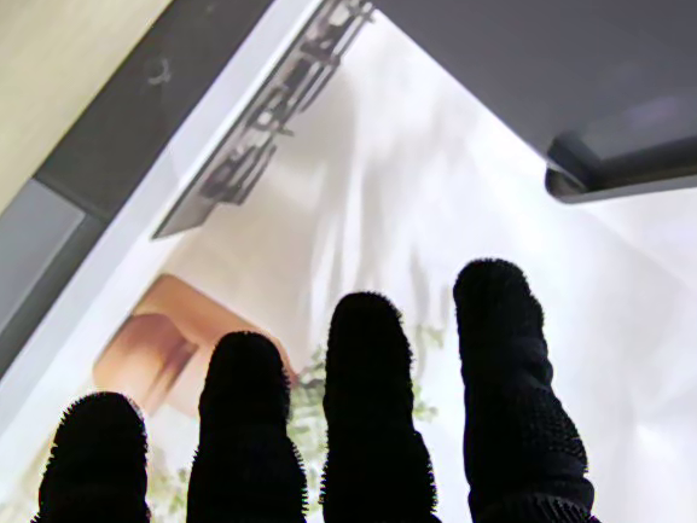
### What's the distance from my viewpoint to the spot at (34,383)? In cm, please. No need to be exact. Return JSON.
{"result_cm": 54}

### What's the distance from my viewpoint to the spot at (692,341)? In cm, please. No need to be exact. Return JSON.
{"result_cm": 55}

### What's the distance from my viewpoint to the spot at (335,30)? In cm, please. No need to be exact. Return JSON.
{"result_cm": 57}

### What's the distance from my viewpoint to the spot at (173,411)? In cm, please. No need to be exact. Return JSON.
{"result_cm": 54}

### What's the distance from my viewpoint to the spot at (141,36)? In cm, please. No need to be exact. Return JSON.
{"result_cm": 56}

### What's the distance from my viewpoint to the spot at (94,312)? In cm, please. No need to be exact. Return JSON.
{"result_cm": 54}

